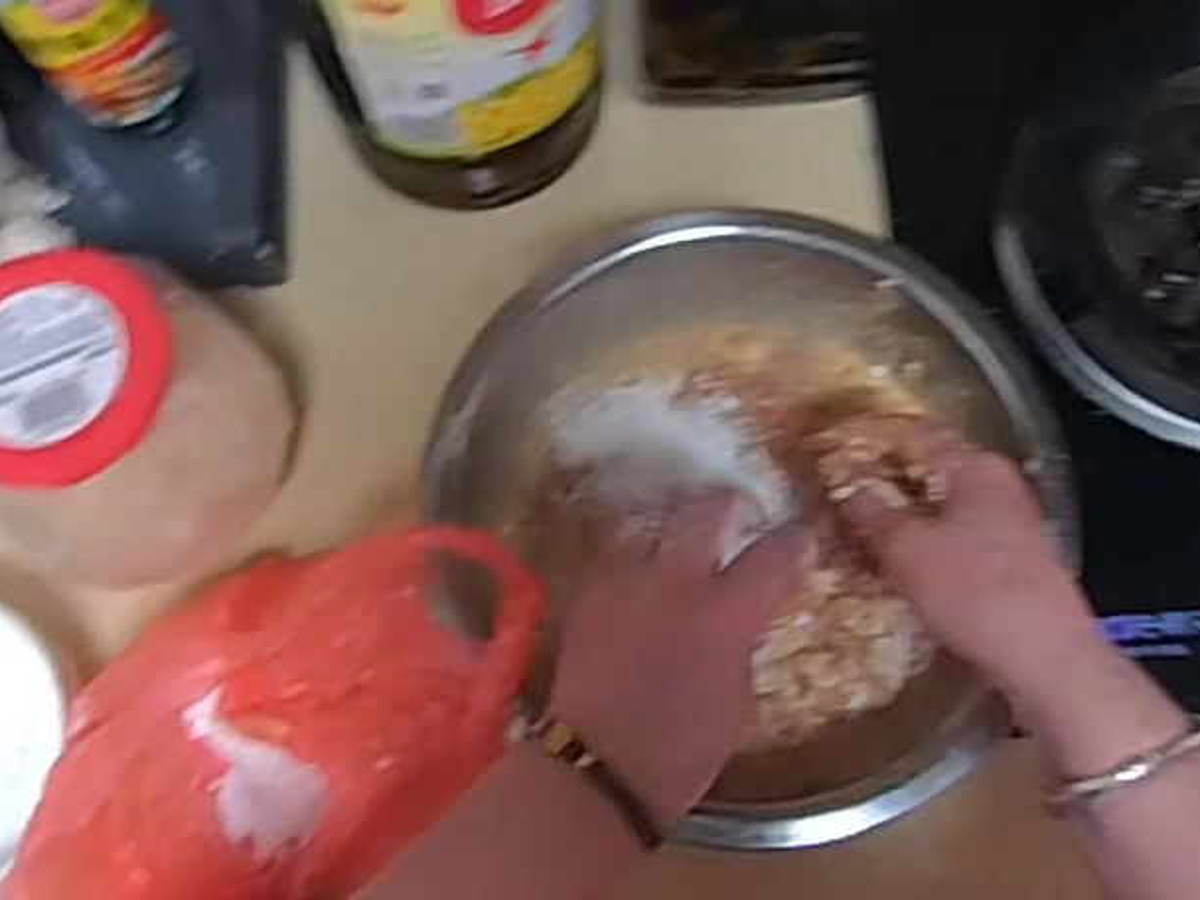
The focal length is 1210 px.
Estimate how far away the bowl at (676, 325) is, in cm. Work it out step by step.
Opposite edges: (569, 246), (979, 763)
True span ~ 30.1 cm
Apparent span = sqrt((979 - 569)**2 + (763 - 246)**2) = 660 px
Depth = focal length * true span / apparent span = 1210 * 30.1 / 660 = 55.2 cm
